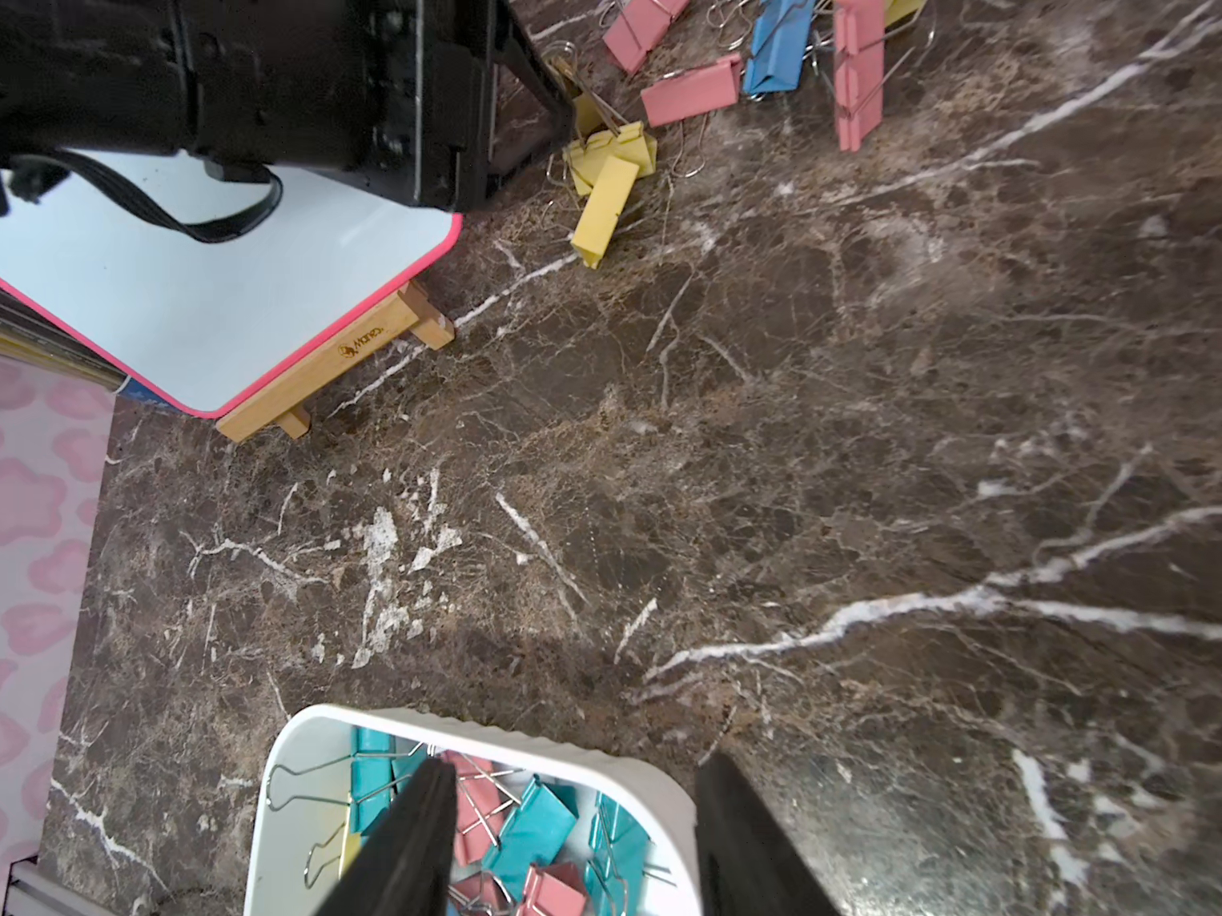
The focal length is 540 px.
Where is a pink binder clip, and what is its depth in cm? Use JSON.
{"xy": [686, 94], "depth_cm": 29.9}
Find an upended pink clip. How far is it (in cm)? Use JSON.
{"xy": [862, 45], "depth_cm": 22.6}
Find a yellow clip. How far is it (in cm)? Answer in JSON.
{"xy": [617, 178], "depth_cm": 30.2}
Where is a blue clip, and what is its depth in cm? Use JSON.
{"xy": [766, 78], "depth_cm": 27.8}
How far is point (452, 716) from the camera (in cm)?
32.0
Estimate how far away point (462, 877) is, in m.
0.277
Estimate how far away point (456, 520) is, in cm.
34.5
